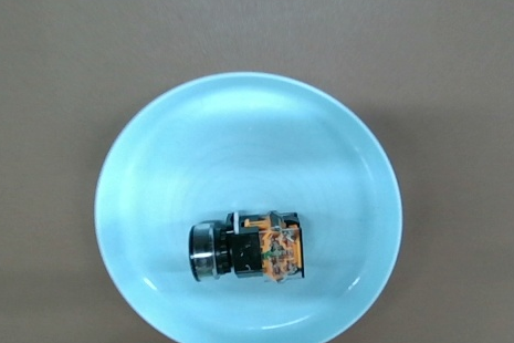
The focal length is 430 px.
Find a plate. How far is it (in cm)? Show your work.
Location: (252, 143)
Edge pixels: (95, 216), (401, 216)
Size in pixels = 401 - 95 = 306 px
True size ≈ 18.5 cm
Distance = focal length * true size / size in pixels = 430 * 18.5 / 306 = 26.0 cm
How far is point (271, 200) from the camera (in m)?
0.274
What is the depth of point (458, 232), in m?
0.283
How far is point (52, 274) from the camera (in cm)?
29.2
